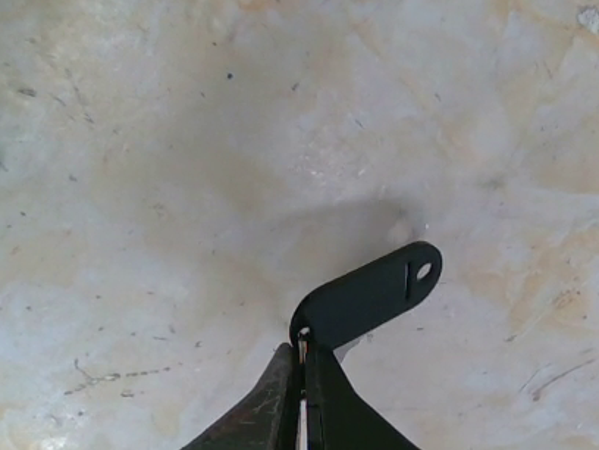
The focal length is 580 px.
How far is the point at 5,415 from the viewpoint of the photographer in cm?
17.4

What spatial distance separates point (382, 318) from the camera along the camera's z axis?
0.542ft

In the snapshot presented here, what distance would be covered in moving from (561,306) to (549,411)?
46 millimetres

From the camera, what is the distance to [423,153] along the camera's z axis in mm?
163

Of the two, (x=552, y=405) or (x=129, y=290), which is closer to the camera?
(x=129, y=290)

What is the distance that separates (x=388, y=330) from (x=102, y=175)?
0.097m

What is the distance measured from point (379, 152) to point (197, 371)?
87 mm

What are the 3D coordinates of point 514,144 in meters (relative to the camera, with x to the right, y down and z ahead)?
(0.062, -0.023, 0.166)

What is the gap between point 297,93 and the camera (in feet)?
0.499

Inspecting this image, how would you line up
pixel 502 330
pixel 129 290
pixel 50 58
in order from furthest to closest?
pixel 502 330 → pixel 129 290 → pixel 50 58

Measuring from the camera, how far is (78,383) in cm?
17.3

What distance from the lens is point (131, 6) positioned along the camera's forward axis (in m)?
0.139

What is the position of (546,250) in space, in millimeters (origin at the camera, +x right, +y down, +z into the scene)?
(79, 8, 181)

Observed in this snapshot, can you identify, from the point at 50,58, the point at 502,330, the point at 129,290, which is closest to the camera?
the point at 50,58

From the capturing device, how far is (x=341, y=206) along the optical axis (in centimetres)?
16.5

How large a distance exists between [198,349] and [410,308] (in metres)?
0.066

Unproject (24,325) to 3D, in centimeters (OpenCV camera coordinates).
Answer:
(-7.8, 2.9, 16.4)

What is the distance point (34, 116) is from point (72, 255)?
0.037 meters

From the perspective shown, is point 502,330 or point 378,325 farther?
point 502,330

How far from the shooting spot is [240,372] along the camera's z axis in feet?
0.593

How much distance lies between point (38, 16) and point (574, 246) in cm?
16.4

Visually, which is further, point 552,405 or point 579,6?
point 552,405

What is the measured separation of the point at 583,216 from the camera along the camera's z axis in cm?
17.9
